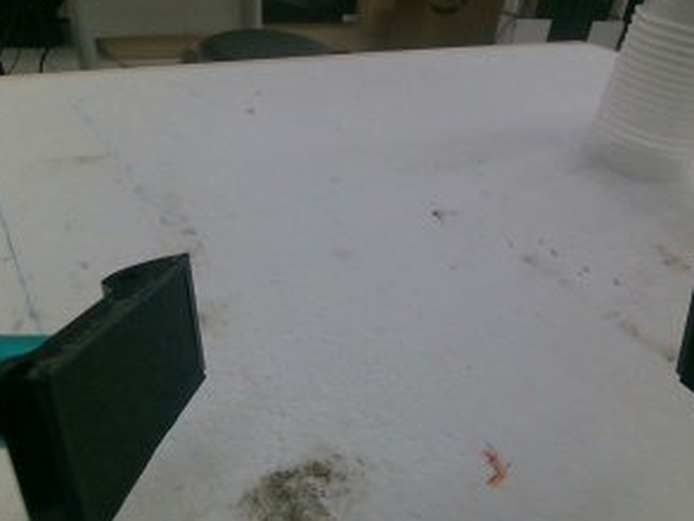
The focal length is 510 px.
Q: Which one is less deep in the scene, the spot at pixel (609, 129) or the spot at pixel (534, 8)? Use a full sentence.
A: In the depth comparison of the spot at pixel (609, 129) and the spot at pixel (534, 8), the closer one is the spot at pixel (609, 129).
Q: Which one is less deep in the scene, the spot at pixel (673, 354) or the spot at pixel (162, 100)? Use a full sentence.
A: In the depth comparison of the spot at pixel (673, 354) and the spot at pixel (162, 100), the closer one is the spot at pixel (673, 354).
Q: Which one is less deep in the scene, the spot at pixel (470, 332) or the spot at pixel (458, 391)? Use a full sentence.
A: In the depth comparison of the spot at pixel (470, 332) and the spot at pixel (458, 391), the closer one is the spot at pixel (458, 391).
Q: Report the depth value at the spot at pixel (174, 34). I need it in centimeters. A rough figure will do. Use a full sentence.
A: Judging by eye, the spot at pixel (174, 34) is 188 centimetres from the camera.
